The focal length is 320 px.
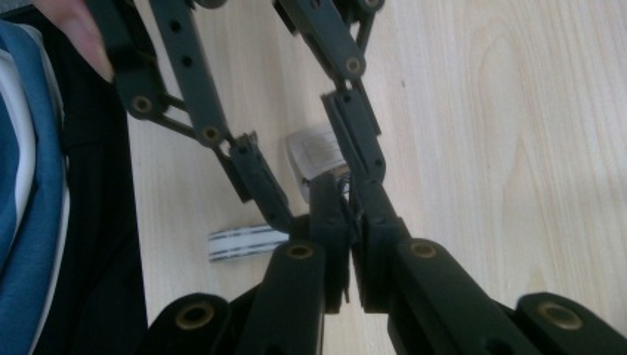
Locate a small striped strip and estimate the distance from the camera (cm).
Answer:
(244,243), 20.6 cm

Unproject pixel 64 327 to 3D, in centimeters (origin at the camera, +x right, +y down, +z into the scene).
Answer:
(-16.5, 10.0, 21.2)

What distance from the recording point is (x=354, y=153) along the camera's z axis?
0.337 ft

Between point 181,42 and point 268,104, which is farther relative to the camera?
point 268,104

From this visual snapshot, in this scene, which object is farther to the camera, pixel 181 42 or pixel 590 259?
pixel 590 259

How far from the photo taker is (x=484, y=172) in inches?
8.18

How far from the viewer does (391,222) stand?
78 millimetres

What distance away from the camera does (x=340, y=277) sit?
8.1 cm

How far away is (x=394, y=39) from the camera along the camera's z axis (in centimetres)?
21.3

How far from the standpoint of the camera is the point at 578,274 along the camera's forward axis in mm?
204

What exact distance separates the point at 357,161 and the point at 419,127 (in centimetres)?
12.1

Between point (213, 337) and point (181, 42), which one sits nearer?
point (213, 337)

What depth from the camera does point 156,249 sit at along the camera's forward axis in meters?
0.207

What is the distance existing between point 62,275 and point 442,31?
0.302m

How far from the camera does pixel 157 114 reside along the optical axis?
4.20 inches

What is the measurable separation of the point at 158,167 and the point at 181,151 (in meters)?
0.018

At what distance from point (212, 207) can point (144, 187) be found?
0.155 feet

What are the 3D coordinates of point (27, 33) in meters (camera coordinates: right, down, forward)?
(-0.214, -0.108, 0.240)
